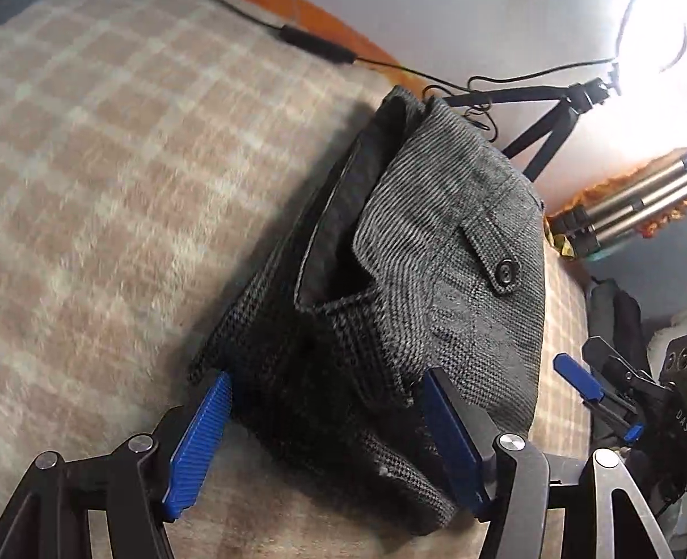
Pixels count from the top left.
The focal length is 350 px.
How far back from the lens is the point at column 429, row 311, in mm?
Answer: Roughly 168 mm from the viewpoint.
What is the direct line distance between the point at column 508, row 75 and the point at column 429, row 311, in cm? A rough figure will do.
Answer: Estimated: 34 cm.
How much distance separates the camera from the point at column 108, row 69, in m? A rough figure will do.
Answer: 0.15 m or so.
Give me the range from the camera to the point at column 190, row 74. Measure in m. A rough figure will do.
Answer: It's about 0.18 m away.
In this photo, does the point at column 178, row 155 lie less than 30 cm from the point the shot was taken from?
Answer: yep
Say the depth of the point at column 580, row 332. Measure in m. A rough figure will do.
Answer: About 0.45 m.
